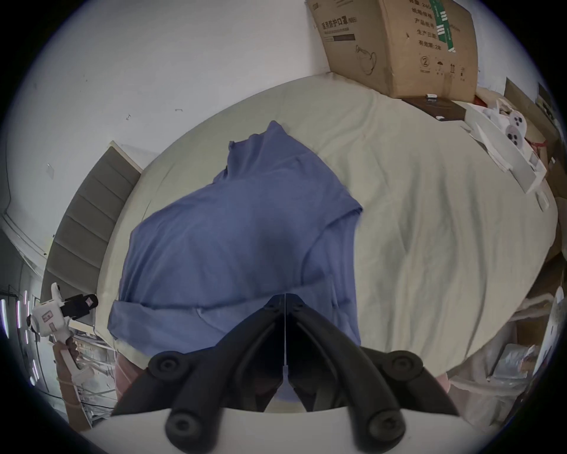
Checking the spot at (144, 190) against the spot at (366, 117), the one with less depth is the spot at (366, 117).
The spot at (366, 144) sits eleven inches from the camera.
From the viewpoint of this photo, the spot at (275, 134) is fourteen inches away.
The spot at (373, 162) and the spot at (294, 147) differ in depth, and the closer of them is the spot at (373, 162).
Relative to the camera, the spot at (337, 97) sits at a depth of sixteen inches.
